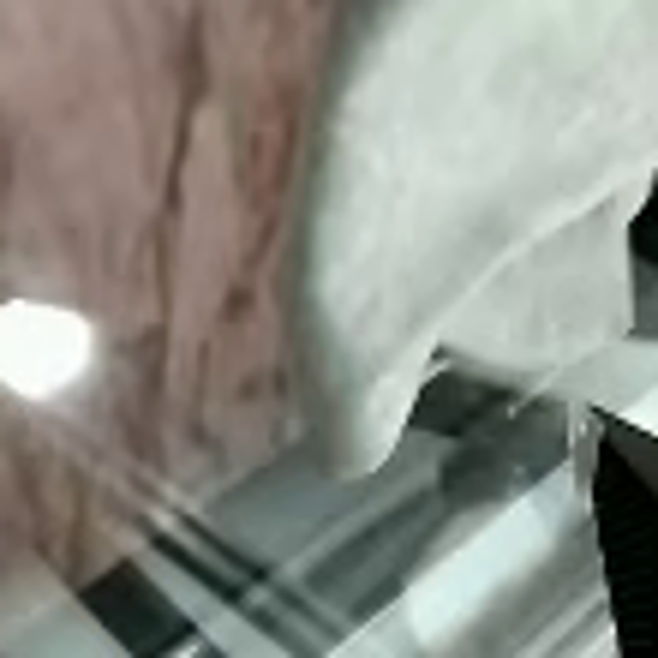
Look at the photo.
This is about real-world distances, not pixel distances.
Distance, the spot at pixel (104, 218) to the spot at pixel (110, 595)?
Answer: 10.6 centimetres
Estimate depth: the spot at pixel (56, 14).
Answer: 26.2 centimetres
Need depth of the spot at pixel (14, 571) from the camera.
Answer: 32.4 centimetres
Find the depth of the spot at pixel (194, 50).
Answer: 29.3 centimetres
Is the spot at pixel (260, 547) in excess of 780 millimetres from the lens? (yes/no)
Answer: no
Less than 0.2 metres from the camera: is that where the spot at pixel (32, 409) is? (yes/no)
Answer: no
